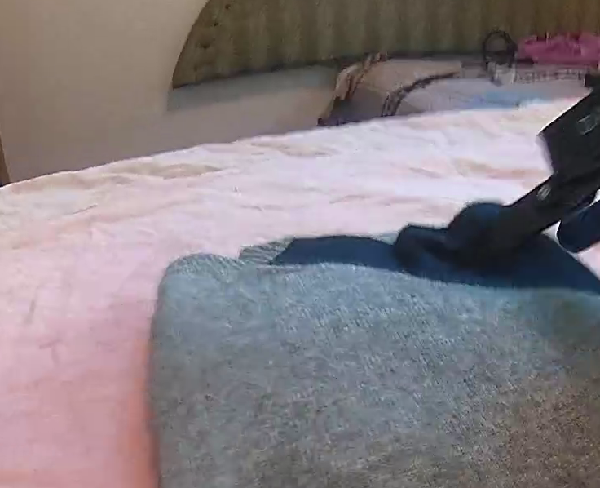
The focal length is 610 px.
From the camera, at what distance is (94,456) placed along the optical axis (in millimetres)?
243

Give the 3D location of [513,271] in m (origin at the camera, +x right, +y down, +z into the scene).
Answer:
(0.099, 0.011, 0.273)

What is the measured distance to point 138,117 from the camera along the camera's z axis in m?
1.40

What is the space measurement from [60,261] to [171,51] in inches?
40.96

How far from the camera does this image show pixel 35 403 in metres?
0.28

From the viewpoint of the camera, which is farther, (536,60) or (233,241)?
(536,60)

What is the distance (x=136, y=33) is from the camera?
1.33m

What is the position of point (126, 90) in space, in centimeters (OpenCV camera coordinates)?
(-41.4, -36.9, 137.5)

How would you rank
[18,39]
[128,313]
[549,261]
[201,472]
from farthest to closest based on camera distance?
[18,39]
[128,313]
[549,261]
[201,472]

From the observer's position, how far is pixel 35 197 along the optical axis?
0.61 m

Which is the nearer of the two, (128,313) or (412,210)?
(128,313)

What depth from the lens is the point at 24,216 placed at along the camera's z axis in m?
0.56

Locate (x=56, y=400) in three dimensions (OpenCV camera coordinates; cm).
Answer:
(-12.5, 7.2, 28.4)

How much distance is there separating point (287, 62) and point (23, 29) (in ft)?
2.09

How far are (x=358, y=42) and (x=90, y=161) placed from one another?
2.284 feet

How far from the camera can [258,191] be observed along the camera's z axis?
52.2cm

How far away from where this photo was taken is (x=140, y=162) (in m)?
0.67

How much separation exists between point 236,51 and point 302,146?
82.9 centimetres

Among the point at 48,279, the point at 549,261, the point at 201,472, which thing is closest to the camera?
the point at 201,472

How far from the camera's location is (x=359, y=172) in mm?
538

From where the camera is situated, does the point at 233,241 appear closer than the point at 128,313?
No

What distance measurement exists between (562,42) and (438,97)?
61.8cm

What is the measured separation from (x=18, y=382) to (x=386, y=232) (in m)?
0.26
